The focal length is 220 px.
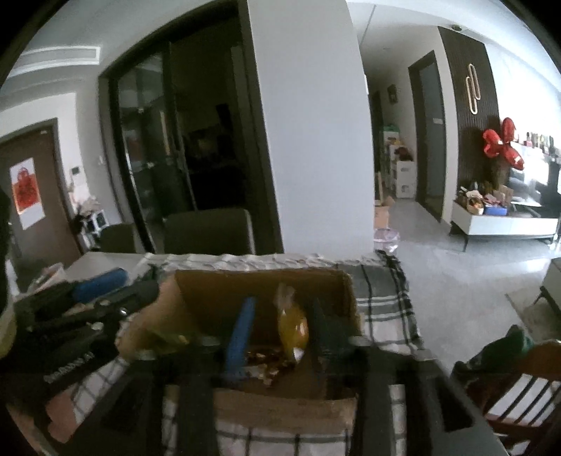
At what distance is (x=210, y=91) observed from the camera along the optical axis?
1198 millimetres

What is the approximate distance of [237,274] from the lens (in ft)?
0.827

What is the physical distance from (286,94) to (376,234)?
3.906 feet

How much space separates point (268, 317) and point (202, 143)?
1491 millimetres

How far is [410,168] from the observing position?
2746 millimetres

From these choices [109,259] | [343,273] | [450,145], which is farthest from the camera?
[450,145]

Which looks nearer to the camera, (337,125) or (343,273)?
(343,273)

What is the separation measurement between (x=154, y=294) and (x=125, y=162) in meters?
2.040

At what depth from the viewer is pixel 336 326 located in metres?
0.088

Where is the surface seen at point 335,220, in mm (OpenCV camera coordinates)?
(314, -132, 1307)

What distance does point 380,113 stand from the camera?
132.05 inches

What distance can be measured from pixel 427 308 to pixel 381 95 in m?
3.979

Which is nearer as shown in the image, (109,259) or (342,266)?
(342,266)

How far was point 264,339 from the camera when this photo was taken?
0.301 meters

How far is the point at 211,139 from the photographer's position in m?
1.373

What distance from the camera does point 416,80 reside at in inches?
77.25

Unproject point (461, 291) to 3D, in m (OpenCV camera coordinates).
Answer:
(1.303, 0.367, 1.155)
